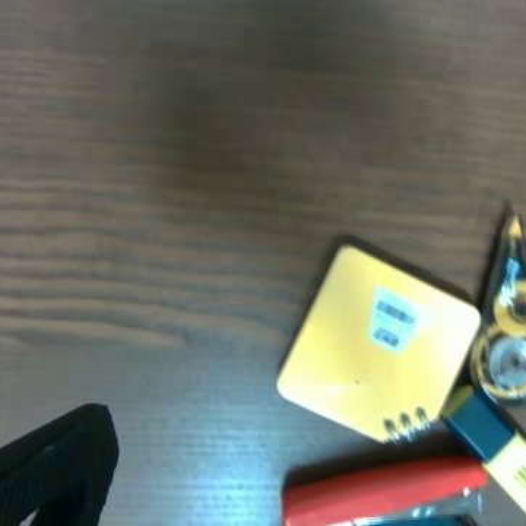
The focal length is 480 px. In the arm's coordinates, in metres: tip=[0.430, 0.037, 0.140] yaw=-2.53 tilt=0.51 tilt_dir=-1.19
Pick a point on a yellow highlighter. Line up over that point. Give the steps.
Yellow highlighter: at (512, 460)
Where the gripper would land: (291, 341)
Gap right in the image ≈ 0.112 m
Gap up in the image ≈ -0.060 m
Image right, in the arm's axes = (cos(yaw), sin(yaw)) = (cos(-2.53), sin(-2.53)) = (-0.819, -0.574)
Image up, in the arm's axes = (-sin(yaw), cos(yaw)) = (0.574, -0.819)
Move = gap right * image right + gap up * image up = 0.112 * (-0.819, -0.574) + (-0.060) * (0.574, -0.819) = (-0.126, -0.015) m
New position = tip + move = (0.430, 0.037) + (-0.126, -0.015) = (0.304, 0.022) m
Length of the move = sqrt((-0.126)^2 + (-0.015)^2) = 0.127 m
Lined up to begin with (within 0.02 m)? 0.127 >= 0.02, so no
